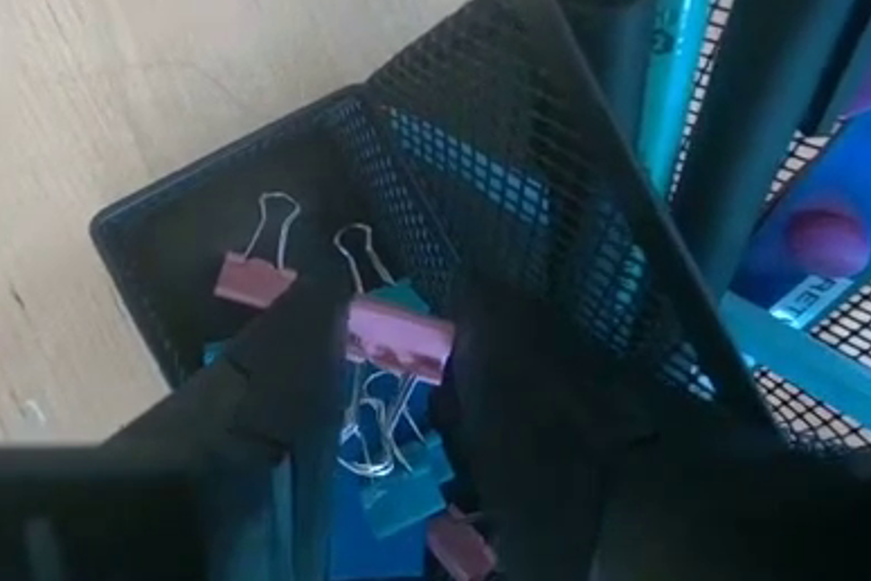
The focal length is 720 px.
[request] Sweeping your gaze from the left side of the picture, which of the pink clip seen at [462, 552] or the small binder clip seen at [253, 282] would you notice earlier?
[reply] the small binder clip
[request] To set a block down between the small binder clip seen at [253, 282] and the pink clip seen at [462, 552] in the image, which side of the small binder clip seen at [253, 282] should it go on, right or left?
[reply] right
